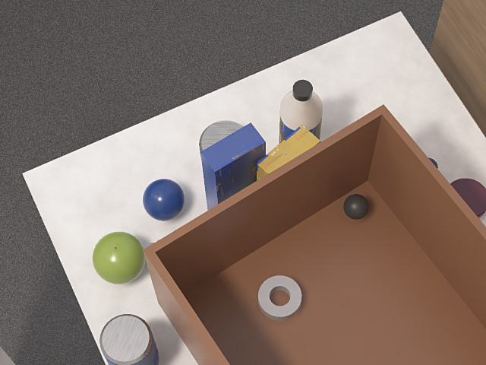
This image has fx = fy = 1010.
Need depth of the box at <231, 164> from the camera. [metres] About 1.43 meters from the camera.
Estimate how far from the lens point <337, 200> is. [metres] Point <337, 200> sits about 1.61 meters away.
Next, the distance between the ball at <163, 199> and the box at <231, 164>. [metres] That's roughly 0.17 meters.
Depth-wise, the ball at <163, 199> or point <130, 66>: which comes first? The ball at <163, 199> is in front.
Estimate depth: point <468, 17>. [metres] 1.77 meters, roughly.
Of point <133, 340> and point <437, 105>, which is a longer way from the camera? I'd go with point <437, 105>.
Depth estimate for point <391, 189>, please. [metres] About 1.56 meters.
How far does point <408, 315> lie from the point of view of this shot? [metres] The camera is 1.53 meters from point <408, 315>.
